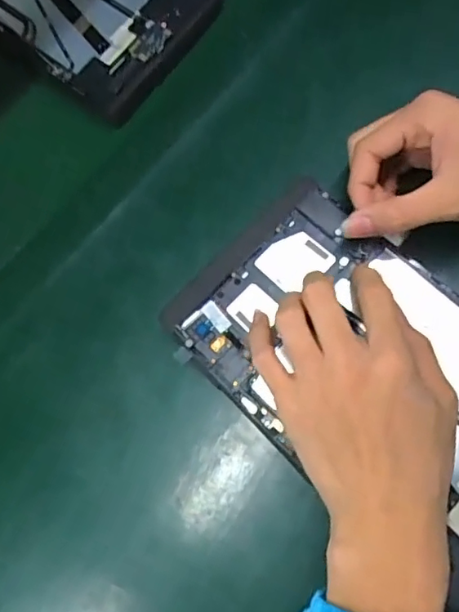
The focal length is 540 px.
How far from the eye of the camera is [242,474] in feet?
1.23

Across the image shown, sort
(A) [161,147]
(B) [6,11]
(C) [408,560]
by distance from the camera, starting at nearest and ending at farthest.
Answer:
1. (C) [408,560]
2. (A) [161,147]
3. (B) [6,11]

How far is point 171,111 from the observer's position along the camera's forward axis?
1.480 feet

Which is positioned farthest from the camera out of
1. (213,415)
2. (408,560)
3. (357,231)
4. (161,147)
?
(161,147)

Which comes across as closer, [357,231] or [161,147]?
[357,231]

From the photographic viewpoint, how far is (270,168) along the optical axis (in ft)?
1.44

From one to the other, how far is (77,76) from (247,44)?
0.15 metres

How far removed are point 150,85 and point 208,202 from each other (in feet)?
0.38

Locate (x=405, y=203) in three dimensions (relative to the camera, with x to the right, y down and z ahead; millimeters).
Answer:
(110, -64, 337)

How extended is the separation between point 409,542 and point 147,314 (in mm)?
230

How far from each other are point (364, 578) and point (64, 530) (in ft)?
0.69

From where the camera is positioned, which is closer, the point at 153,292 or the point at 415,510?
the point at 415,510

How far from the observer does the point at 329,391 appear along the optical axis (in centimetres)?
29.7

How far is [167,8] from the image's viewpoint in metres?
0.45

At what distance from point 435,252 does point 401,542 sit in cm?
20.6

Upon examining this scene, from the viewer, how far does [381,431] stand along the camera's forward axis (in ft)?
0.95

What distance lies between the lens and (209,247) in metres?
0.42

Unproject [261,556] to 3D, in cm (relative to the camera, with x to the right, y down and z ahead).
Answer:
(2.1, 16.5, 36.9)

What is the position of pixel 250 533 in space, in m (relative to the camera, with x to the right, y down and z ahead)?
(0.014, 0.151, 0.371)

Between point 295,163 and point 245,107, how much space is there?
0.06 meters

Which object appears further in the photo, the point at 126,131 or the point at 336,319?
the point at 126,131

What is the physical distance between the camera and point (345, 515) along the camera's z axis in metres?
0.30

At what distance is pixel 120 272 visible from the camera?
420 millimetres
